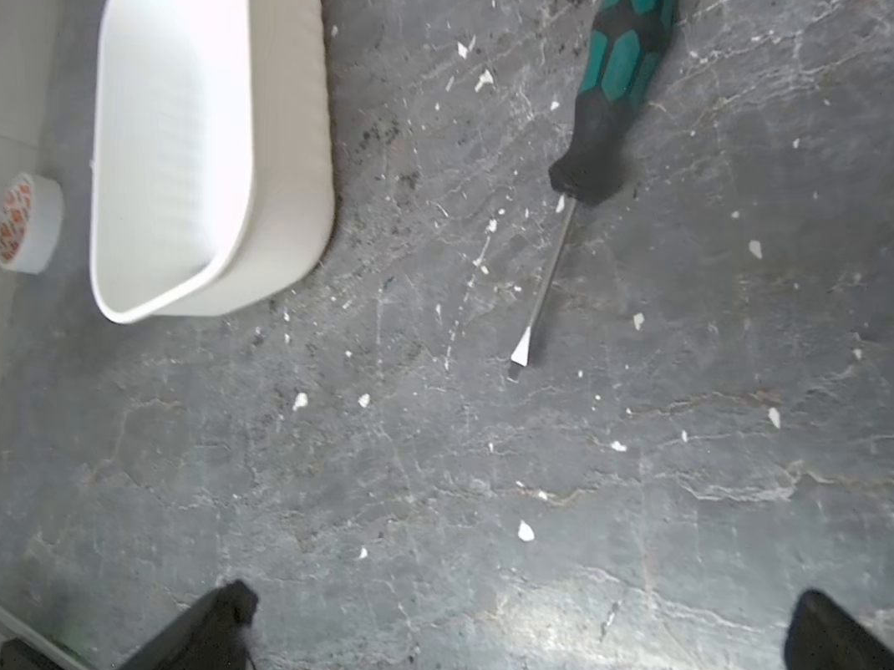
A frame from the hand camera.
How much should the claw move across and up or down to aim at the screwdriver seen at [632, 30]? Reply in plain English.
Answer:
Translate 4.5 centimeters to the right and 7.4 centimeters up.
